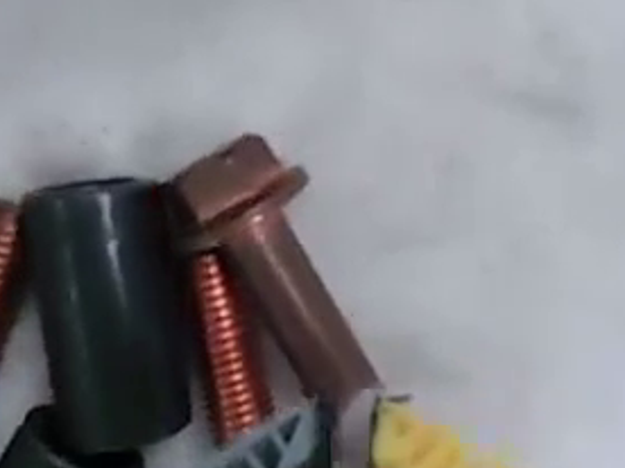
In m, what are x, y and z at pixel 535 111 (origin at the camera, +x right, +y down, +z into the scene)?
(0.033, -0.018, 0.150)

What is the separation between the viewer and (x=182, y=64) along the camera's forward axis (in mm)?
150

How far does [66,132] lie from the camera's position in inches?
5.97

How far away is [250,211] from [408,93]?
0.099 ft

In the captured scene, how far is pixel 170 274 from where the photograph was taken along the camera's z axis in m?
0.14

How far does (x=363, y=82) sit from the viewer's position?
0.15 meters

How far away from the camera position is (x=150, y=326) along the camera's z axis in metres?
0.14

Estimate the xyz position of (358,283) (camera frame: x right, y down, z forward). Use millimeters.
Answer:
(7, 8, 153)

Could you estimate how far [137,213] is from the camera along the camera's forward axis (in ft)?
0.46

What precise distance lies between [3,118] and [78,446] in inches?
1.90

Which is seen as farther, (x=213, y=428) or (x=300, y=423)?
(x=213, y=428)

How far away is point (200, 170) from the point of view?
0.470 feet

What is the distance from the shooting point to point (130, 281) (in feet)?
0.46

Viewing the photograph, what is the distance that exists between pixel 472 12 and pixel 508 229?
0.107 feet

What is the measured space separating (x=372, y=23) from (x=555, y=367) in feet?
0.19

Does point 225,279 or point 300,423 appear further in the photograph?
point 225,279

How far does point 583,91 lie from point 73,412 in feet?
0.28

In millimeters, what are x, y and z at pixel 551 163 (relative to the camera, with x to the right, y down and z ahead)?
(36, -11, 151)

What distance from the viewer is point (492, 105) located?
150mm

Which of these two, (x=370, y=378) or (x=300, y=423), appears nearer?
(x=300, y=423)

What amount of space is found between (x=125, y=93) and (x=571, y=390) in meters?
0.08
